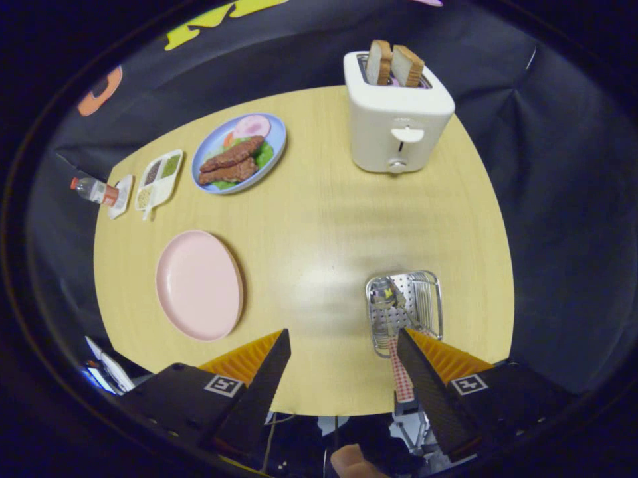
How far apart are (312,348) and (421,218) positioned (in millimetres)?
293

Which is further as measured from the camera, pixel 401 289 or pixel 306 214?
pixel 306 214

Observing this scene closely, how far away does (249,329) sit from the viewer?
30.8 cm

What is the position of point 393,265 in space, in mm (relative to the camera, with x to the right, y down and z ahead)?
(110, 45, 305)

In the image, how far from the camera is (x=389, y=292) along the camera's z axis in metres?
0.280

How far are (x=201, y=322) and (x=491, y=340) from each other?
525 millimetres

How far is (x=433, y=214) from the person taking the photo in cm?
31.4

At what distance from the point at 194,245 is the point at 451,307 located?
457 millimetres

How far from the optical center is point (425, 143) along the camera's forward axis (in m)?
0.240

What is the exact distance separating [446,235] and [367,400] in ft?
1.160

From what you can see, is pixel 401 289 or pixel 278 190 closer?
pixel 401 289

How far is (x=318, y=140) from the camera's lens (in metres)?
0.375

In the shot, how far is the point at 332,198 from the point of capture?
342 millimetres

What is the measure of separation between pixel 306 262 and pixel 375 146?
21.7 cm

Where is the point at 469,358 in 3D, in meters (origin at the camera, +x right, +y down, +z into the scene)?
(0.075, 0.072, 0.073)

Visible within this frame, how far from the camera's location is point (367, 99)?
0.186 m

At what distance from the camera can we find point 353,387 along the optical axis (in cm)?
26.3

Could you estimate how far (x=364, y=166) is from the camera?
12.80 inches

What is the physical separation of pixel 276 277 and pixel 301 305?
6.3 centimetres

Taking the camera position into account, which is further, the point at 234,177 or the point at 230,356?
the point at 234,177

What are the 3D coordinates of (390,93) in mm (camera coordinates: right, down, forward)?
(74, -198, 182)
